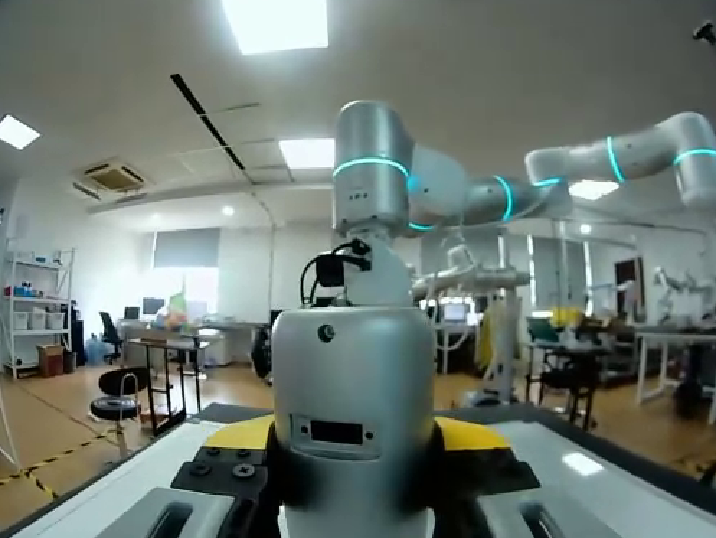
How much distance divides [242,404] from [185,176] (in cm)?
284.9

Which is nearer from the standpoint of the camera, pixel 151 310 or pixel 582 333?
pixel 582 333

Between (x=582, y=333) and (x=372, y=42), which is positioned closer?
(x=372, y=42)

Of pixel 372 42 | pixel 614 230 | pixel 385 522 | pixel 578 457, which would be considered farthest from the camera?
pixel 614 230

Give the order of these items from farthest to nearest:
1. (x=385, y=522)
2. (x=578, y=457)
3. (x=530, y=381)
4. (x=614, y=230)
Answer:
(x=614, y=230)
(x=530, y=381)
(x=578, y=457)
(x=385, y=522)

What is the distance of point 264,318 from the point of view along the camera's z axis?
183.85 inches

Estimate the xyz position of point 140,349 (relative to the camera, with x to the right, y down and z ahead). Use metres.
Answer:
(-2.857, 0.995, 3.152)

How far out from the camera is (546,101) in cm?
191.6

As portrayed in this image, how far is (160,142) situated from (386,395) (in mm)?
3423

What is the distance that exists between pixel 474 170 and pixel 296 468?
3795 millimetres

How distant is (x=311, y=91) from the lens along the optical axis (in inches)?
83.86

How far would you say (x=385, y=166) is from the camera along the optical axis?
0.352m

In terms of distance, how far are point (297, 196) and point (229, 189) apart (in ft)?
3.065

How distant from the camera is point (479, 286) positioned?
176.8cm

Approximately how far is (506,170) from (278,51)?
9.269 ft

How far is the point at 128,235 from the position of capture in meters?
4.452

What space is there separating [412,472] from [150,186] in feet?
15.077

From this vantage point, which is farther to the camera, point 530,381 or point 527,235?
point 527,235

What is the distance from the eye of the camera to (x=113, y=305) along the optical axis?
4.003 metres

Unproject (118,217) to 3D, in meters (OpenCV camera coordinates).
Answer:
(-4.054, -0.971, 3.970)

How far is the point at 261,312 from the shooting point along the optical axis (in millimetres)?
4678

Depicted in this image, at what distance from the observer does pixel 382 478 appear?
0.068 m

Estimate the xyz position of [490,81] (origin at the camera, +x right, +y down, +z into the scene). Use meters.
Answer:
(0.999, -1.460, 1.862)
